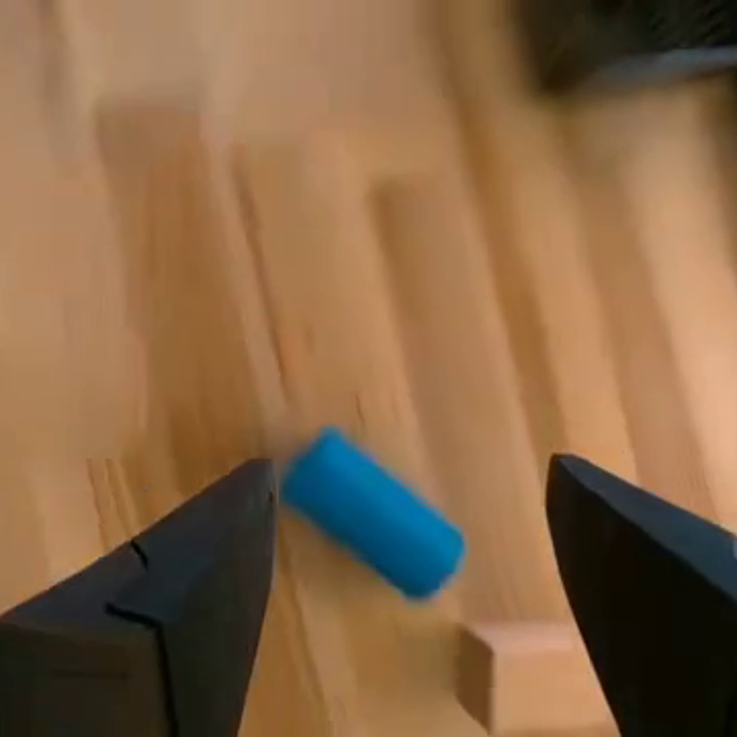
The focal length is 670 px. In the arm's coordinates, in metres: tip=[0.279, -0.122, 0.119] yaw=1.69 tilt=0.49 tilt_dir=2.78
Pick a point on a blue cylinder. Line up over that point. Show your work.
Blue cylinder: at (340, 490)
Where the gripper would land: (302, 451)
Error right in the picture ~ 0.013 m
Error up in the picture ~ -0.013 m
Picture right, in the arm's axes = (cos(yaw), sin(yaw)) = (cos(1.69), sin(1.69)) = (-0.119, 0.993)
Picture up, in the arm's axes = (-sin(yaw), cos(yaw)) = (-0.993, -0.119)
Move = error right * picture right + error up * picture up = 0.013 * (-0.119, 0.993) + (-0.013) * (-0.993, -0.119) = (0.011, 0.014) m
Target = tip + move = (0.279, -0.122) + (0.011, 0.014) = (0.290, -0.108) m
Distance to move = sqrt(0.011**2 + 0.014**2) = 0.018 m
Lined up before the move (within 0.02 m)? 0.018 < 0.02, so yes
